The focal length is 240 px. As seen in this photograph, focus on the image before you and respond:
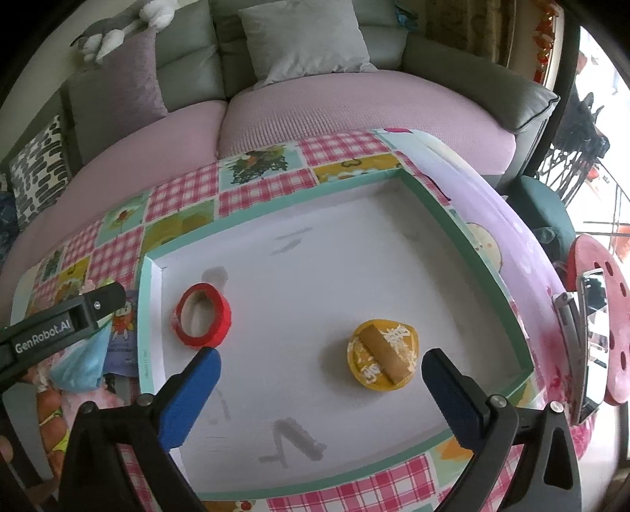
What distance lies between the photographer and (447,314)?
0.568 feet

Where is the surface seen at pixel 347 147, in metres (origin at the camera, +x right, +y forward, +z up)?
(0.040, 0.305, 0.184)

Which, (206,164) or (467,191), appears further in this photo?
(206,164)

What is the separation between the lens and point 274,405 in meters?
0.155

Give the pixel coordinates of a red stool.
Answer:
[619,328]

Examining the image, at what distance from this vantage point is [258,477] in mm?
127

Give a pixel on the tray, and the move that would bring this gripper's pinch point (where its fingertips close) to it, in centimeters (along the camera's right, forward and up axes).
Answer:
(276,213), offset (-4.2, 9.5, 9.9)

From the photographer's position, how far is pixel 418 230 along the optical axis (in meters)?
0.214

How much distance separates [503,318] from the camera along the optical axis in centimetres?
14.8

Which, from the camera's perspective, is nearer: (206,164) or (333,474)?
(333,474)

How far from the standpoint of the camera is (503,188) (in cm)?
63.0

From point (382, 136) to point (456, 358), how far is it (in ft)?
1.085

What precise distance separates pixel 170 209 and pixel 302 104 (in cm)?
35.2

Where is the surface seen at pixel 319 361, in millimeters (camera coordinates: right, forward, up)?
(0, 168, -60)

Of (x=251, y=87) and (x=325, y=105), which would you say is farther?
(x=251, y=87)

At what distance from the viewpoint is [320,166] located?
0.287 metres

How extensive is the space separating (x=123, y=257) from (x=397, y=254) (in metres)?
0.333

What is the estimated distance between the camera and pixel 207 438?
14.2cm

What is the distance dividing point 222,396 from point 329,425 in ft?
0.274

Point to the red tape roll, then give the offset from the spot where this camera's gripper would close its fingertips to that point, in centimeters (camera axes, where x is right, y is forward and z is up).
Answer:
(203, 315), offset (-10.2, 6.4, 0.4)
